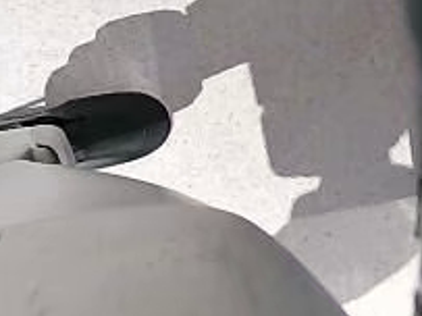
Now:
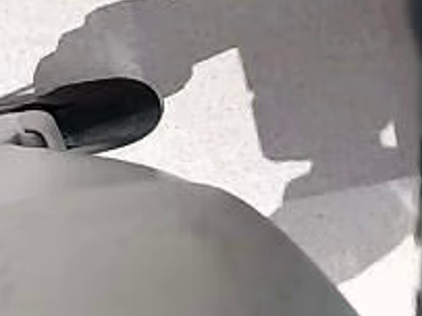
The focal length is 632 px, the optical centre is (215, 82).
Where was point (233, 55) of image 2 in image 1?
[243, 70]
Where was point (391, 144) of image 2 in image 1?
[401, 162]
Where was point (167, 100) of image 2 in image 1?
[176, 115]
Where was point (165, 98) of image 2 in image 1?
[174, 113]
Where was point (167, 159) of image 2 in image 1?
[175, 174]
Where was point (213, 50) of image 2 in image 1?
[222, 66]
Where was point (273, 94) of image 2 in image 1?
[282, 110]
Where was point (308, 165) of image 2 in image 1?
[316, 181]
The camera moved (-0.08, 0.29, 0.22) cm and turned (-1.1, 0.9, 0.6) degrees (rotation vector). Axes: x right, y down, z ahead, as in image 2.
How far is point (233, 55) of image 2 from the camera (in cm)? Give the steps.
Same point in image 1: (243, 70)
Lens distortion: small
Without the rotation = (243, 70) rotated by (1.1, -0.9, -0.6) degrees = (233, 58)
Shift in y = 58 - 55 = 3 px, too small to triangulate
Depth ~ 66.4 cm
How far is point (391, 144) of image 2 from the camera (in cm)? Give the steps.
Same point in image 1: (401, 162)
Lens distortion: small
Without the rotation = (401, 162) rotated by (1.1, -0.9, -0.6) degrees = (391, 147)
Shift in y = 147 - 144 = 3 px, too small to triangulate
Depth ~ 70.0 cm
